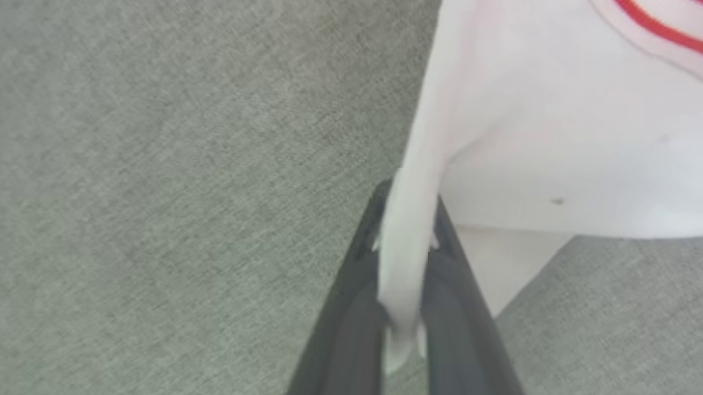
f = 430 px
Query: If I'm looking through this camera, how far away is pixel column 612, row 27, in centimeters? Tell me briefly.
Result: The depth of pixel column 612, row 27 is 10.5 cm.
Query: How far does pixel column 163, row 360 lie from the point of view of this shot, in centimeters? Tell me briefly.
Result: From where the picture was taken, pixel column 163, row 360 is about 15.5 cm away.
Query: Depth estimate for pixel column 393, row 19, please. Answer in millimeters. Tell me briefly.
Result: Looking through the camera, pixel column 393, row 19 is about 118 mm away.
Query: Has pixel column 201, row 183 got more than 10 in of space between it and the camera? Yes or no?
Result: no
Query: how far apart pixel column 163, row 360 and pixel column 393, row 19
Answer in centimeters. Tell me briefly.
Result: The real-world distance between pixel column 163, row 360 and pixel column 393, row 19 is approximately 13.1 cm.
